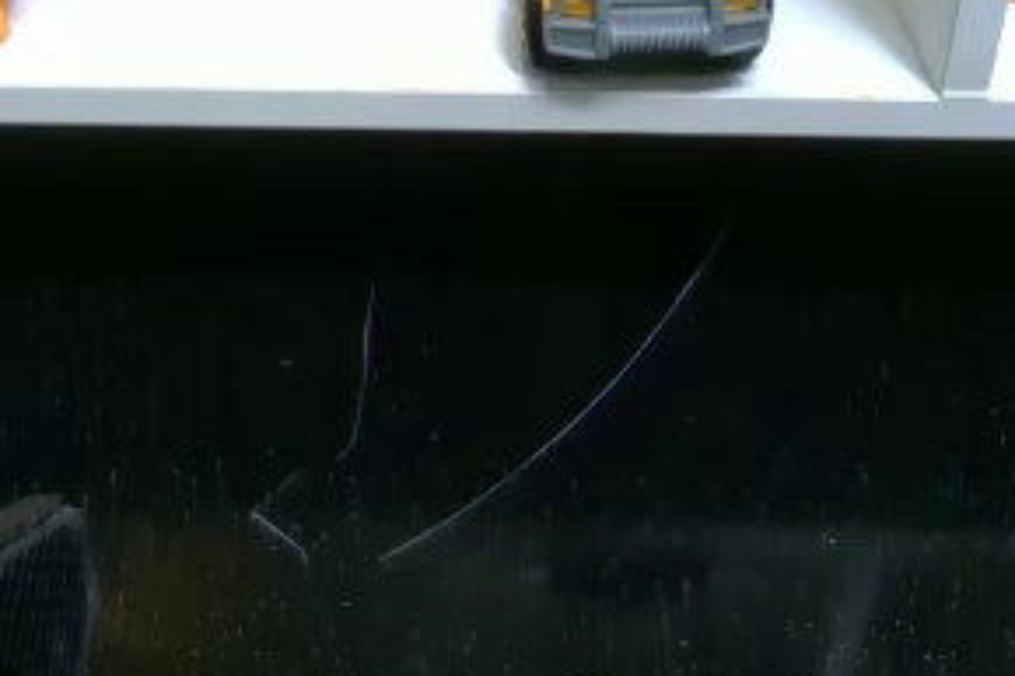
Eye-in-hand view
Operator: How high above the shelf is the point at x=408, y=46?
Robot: ~0.0 centimeters.
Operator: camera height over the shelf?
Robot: ~14.4 centimeters.
